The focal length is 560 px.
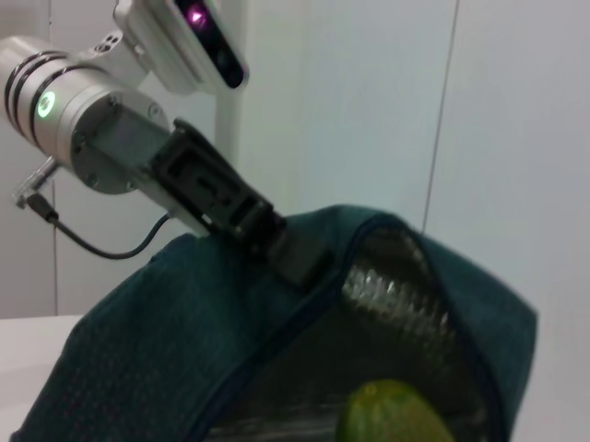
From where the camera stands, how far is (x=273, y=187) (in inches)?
41.59

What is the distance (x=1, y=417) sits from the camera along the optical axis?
499 mm

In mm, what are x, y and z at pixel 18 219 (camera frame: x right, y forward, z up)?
(-695, 1389, 10)

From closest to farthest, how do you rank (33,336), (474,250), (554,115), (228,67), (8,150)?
(228,67) → (554,115) → (474,250) → (33,336) → (8,150)

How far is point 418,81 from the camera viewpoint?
2.045 ft

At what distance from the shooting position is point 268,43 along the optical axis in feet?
3.471

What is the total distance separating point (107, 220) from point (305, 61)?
0.769m

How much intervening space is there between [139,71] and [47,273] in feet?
3.925

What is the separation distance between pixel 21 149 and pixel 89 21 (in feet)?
1.123

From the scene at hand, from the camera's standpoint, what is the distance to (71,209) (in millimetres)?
1400

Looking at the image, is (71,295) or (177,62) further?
(71,295)

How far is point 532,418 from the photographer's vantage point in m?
0.494

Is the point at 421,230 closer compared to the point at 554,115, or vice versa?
the point at 554,115

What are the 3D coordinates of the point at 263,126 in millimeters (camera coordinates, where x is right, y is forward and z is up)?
(-75, 1099, 192)

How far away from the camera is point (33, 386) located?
1.817 ft

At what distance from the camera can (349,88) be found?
30.12 inches

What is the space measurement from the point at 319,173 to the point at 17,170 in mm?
859

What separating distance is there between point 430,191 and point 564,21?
0.709 ft

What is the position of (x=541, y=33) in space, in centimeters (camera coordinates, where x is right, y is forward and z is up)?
(20.0, 46.8, 15.8)

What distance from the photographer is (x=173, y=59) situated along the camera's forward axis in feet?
1.282

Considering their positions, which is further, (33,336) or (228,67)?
(33,336)

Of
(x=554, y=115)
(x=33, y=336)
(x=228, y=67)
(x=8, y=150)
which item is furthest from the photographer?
(x=8, y=150)

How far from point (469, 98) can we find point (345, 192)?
269 mm
